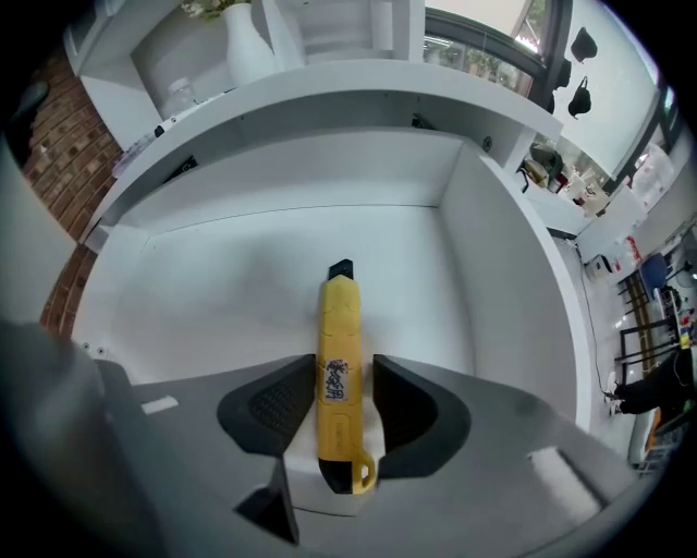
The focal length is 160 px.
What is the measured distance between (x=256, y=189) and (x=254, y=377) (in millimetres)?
164

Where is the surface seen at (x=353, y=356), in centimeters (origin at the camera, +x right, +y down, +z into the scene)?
(0.4, 5.1, 9.7)

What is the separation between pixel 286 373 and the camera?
0.070 metres

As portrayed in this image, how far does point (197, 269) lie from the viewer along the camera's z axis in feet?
0.463

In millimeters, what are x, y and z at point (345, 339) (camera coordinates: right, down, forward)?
(-1, 41, 100)

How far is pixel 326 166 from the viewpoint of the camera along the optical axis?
12.7 cm

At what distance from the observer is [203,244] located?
15.5 centimetres

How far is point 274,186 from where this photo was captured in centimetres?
14.1

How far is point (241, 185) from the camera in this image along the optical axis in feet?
0.449

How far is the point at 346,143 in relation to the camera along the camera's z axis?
0.111 m

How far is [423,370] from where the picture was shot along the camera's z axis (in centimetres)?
7.1

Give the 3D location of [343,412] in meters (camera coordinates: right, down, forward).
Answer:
(-0.002, 0.083, 0.082)

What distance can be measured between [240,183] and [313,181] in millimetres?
76

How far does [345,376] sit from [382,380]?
2.3 cm

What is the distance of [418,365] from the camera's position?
7.7 cm
